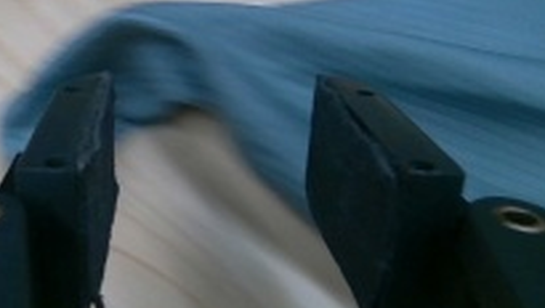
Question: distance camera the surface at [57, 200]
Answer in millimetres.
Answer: Maybe 71 millimetres.

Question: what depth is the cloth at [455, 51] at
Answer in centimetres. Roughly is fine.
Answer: Estimated at 15 centimetres.

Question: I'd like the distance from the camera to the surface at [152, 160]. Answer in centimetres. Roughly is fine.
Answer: It's roughly 15 centimetres from the lens.

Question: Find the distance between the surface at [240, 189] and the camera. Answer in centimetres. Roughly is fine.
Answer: Roughly 14 centimetres.

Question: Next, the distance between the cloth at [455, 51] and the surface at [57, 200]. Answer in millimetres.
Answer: 107 millimetres or so.

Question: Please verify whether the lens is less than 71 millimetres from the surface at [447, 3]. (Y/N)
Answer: N

